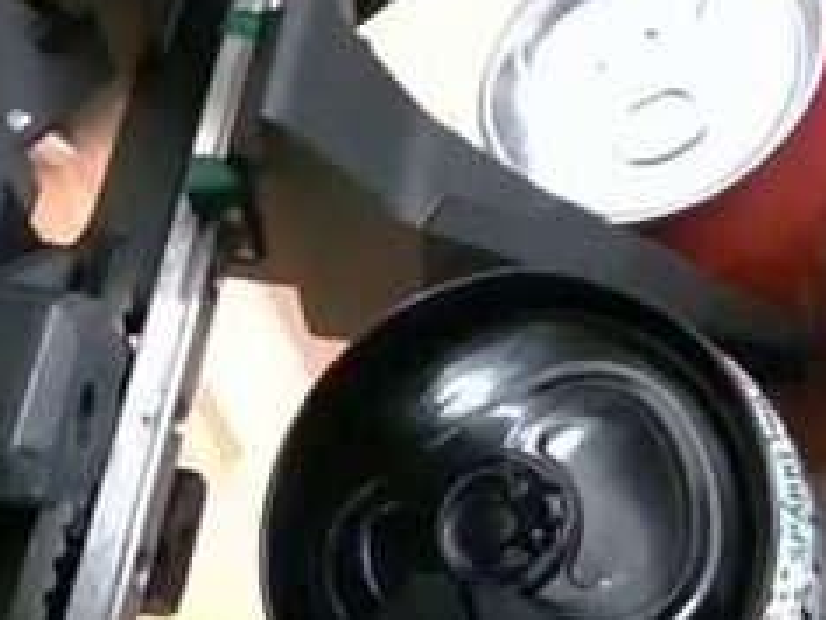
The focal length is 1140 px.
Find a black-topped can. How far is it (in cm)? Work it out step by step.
Position in the image: (537, 446)
Edge pixels: (279, 464), (820, 540)
Size in the image = √((820 − 279)² + (540 − 464)²) = 546 px
Actual size ≈ 5.9 cm
Distance = focal length × actual size / size in the image = 1140 × 5.9 / 546 = 12.3 cm
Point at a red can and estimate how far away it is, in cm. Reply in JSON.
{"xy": [677, 64], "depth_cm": 16.0}
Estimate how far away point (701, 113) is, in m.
0.156
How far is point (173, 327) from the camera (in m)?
0.146
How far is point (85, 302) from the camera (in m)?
0.129
